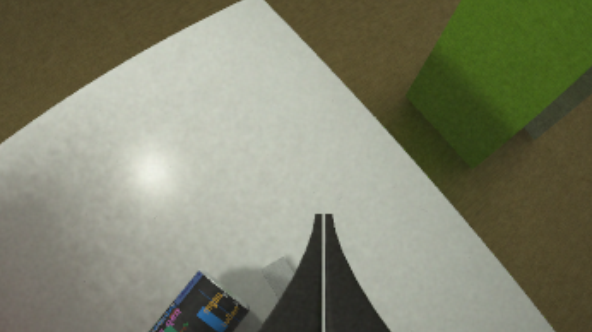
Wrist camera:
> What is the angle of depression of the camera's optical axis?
68 degrees
